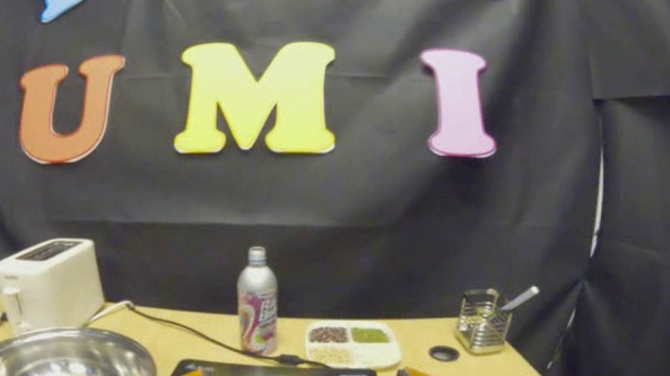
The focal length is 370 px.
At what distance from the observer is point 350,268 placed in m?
0.829

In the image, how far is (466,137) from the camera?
2.689 ft

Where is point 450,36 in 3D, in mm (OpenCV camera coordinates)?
(304, -454, 842)

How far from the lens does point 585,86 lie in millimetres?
818

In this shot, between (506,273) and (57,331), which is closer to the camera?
(57,331)

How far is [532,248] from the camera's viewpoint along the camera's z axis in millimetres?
830

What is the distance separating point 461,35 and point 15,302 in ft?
3.808

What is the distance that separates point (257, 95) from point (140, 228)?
1.474 feet

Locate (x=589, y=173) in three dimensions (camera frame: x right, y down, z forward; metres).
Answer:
(0.692, -0.075, 0.814)

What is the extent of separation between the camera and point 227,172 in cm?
80.5

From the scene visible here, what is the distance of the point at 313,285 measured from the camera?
2.705 ft

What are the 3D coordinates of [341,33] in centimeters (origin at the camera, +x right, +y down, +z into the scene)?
(2.6, -44.4, 84.3)

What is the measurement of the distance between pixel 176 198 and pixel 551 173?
927mm

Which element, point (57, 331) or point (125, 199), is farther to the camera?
point (125, 199)

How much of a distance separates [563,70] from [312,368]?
102.2cm

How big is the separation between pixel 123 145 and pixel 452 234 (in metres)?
0.820

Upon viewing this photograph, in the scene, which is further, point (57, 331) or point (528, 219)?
point (528, 219)

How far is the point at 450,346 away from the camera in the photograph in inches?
22.61

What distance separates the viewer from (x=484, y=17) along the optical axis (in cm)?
83.8

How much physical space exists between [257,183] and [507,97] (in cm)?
66.6

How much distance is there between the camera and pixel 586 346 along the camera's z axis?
0.736 meters
